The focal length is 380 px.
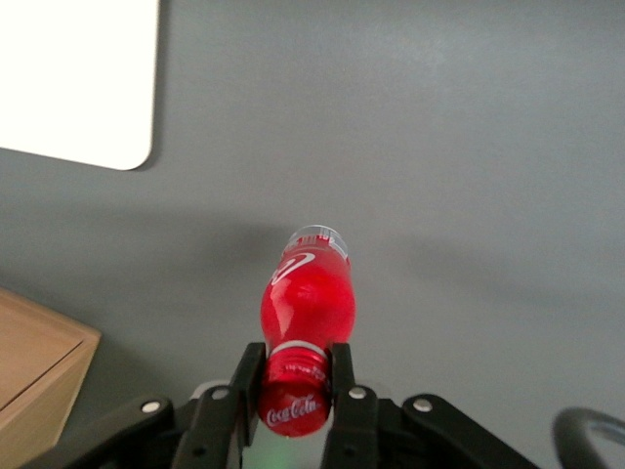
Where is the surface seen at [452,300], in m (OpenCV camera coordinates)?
(0.181, 0.087, 0.502)

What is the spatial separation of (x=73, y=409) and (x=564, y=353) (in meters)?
0.722

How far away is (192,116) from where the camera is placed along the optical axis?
440 millimetres

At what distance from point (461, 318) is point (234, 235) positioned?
1.055 ft

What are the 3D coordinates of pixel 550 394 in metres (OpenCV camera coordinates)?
(0.340, 0.232, 0.542)

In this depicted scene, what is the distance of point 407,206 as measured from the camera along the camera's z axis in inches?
18.37

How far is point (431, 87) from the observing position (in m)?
0.427

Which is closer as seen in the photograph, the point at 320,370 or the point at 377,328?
the point at 320,370

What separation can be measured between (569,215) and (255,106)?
0.408 meters

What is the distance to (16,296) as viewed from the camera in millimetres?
502

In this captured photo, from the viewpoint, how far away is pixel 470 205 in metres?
0.465

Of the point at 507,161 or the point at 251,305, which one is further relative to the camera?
the point at 251,305

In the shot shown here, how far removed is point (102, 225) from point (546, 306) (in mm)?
594

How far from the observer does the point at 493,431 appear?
0.562 metres

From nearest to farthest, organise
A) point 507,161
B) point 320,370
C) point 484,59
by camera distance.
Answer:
point 320,370 → point 484,59 → point 507,161

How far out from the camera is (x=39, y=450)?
51.6cm

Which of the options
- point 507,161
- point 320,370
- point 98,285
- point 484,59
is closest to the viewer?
point 320,370

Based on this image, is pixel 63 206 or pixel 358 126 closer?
pixel 358 126

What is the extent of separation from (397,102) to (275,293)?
33.4 cm

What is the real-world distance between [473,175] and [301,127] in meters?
0.215

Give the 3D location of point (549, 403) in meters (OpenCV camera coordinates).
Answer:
(0.341, 0.247, 0.546)

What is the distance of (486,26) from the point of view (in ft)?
1.342

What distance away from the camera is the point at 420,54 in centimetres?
41.8
